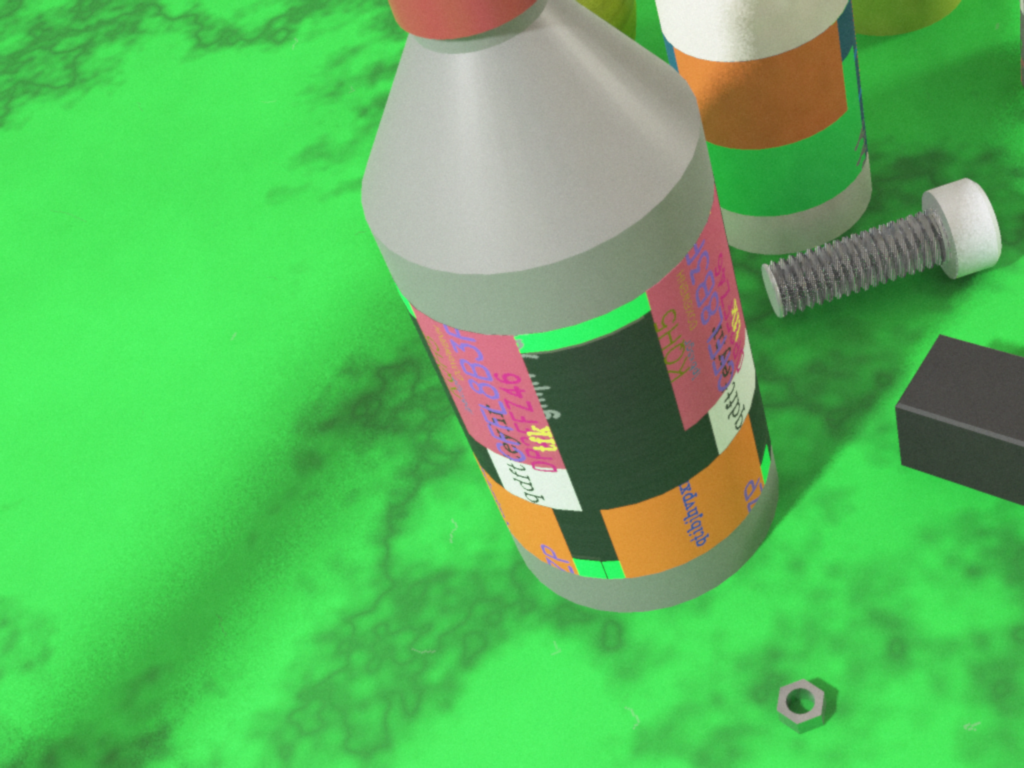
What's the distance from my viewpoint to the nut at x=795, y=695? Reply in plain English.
Approximately 313 millimeters.
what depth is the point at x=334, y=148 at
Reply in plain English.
It's about 503 millimeters away.
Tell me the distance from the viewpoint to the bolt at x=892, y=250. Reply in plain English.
About 375 millimeters from the camera.
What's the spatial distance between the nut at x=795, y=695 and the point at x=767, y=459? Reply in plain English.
Roughly 57 millimeters in a straight line.
